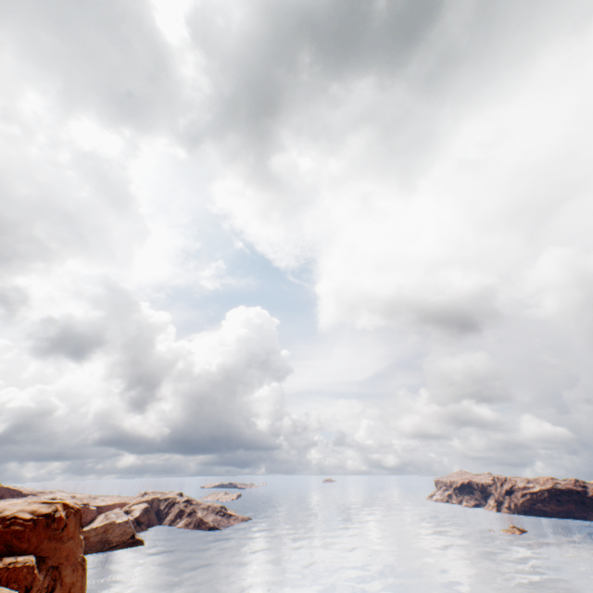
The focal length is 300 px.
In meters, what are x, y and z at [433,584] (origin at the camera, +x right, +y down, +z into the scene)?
(29.67, 62.46, 64.38)

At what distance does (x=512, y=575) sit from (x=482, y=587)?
42.6 feet

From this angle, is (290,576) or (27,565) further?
(290,576)

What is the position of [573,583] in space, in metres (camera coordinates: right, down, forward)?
(59.93, 62.14, 64.25)

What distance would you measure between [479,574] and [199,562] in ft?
228

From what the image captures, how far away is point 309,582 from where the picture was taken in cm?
6581

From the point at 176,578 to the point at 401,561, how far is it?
185ft

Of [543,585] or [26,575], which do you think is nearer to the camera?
[26,575]

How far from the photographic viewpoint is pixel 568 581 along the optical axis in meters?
65.2

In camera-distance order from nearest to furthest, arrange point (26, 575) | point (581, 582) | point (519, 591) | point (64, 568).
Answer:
1. point (26, 575)
2. point (64, 568)
3. point (519, 591)
4. point (581, 582)

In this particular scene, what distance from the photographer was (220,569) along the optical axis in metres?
74.0

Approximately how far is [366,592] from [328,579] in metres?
10.4

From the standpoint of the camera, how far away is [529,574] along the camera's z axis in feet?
228

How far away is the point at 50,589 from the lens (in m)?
34.1

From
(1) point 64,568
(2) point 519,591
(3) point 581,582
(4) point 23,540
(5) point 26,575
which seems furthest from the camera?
(3) point 581,582

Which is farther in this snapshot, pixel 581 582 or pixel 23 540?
pixel 581 582

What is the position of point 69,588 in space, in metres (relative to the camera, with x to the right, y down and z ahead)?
(-27.72, 35.77, 36.28)

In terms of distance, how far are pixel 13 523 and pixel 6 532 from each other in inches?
39.0

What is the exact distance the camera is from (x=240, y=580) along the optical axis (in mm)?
67250

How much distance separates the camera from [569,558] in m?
79.7

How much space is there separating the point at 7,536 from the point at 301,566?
68425 millimetres

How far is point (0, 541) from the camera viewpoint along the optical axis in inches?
1272

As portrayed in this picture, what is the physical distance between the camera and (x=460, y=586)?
62969mm
